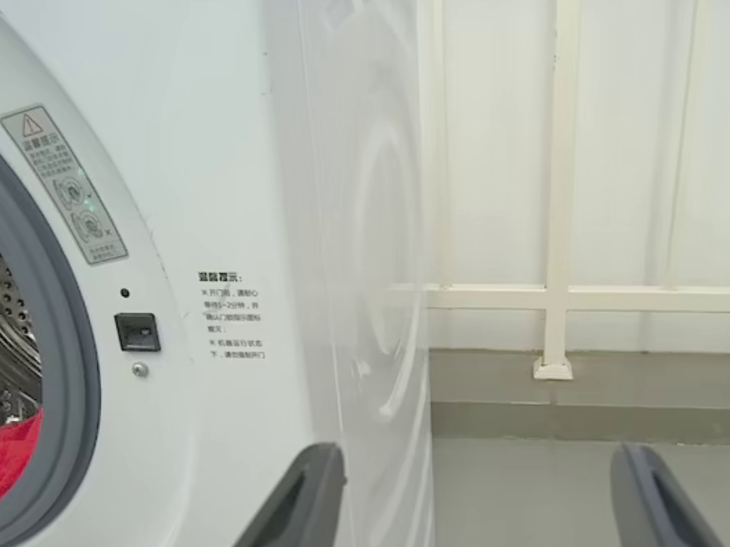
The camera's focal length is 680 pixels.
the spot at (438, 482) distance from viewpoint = 109.2 centimeters
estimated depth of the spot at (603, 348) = 142.0 centimeters
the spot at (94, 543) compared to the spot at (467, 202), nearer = the spot at (94, 543)
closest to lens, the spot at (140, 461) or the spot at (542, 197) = the spot at (140, 461)
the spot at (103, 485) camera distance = 43.6 centimeters
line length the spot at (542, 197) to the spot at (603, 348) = 36.1 centimeters
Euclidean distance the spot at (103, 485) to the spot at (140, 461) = 3.6 centimeters
